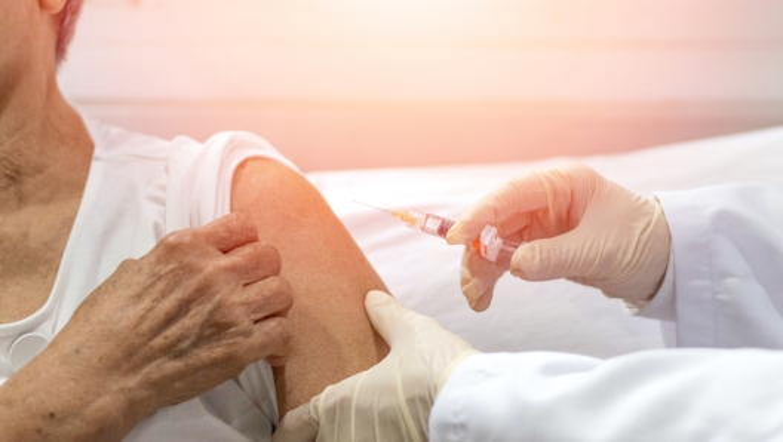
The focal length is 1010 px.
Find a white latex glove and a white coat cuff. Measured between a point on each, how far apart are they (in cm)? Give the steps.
White latex glove: pixel (568, 235), depth ~ 58.9 cm
White coat cuff: pixel (691, 266), depth ~ 60.7 cm
Offset in the image plane ~ 7.9 cm
Depth offset = 60.7 - 58.9 = 1.8 cm
Total distance = sqrt(offset in the image plane**2 + depth offset**2) = sqrt(7.9**2 + 1.8**2) = 8.1 cm
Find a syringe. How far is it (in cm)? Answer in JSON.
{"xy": [444, 226], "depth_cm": 57.5}
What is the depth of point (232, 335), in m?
0.530
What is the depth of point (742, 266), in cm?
60.3
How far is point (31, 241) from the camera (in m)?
0.569
